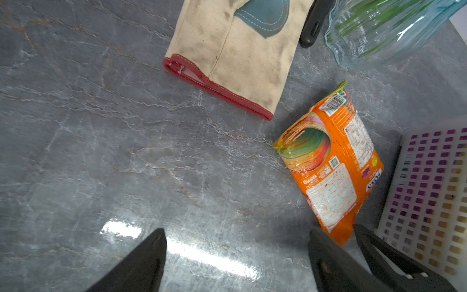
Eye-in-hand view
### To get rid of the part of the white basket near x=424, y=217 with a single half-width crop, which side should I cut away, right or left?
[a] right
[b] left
[a]

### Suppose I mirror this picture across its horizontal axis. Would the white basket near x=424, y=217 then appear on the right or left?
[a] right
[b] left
[a]

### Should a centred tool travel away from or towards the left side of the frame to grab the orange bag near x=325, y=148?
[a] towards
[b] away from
[b]

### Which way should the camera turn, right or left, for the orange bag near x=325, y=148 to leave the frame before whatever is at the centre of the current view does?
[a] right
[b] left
[b]

